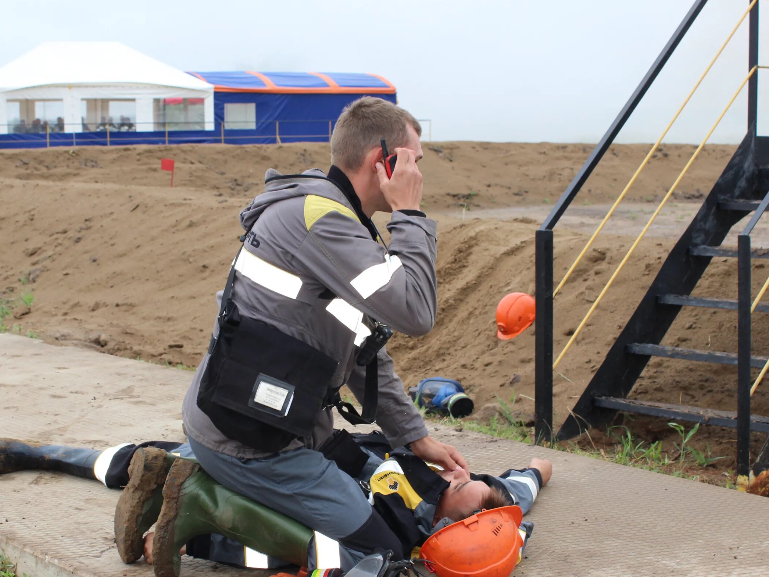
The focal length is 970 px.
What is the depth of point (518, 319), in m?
4.855
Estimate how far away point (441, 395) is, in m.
5.586
